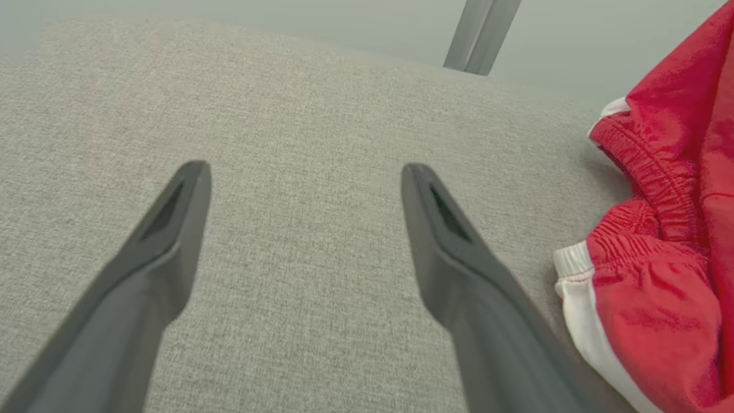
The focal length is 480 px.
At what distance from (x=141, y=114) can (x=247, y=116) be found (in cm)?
7.0

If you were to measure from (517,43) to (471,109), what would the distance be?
44.1cm

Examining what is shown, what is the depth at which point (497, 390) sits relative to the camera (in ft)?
0.224

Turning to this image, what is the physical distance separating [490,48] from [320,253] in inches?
25.05

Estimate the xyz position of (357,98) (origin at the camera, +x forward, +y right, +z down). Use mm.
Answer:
(362, -7, -82)

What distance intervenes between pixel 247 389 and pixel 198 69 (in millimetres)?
255

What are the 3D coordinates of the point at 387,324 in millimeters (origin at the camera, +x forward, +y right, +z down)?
(224, 8, 52)

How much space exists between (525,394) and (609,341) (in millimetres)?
171

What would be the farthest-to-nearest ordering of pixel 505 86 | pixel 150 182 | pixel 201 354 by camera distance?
pixel 505 86
pixel 150 182
pixel 201 354

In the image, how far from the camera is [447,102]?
39.3cm

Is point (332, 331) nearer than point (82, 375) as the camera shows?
No

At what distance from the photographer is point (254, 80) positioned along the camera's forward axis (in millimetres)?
352

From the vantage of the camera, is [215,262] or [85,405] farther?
[215,262]

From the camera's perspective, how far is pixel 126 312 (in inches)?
2.76

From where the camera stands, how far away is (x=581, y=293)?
241 mm

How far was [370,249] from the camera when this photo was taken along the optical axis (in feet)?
0.827

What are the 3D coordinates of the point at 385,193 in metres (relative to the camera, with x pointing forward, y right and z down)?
(0.285, 0.010, -0.008)

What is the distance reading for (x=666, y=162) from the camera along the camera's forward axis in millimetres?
307

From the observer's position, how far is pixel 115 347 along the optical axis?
6.6 cm

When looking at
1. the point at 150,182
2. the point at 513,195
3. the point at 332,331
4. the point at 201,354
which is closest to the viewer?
the point at 201,354

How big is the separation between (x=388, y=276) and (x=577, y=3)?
65.9 cm

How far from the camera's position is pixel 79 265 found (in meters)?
0.204

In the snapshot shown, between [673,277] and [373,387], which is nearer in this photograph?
[373,387]
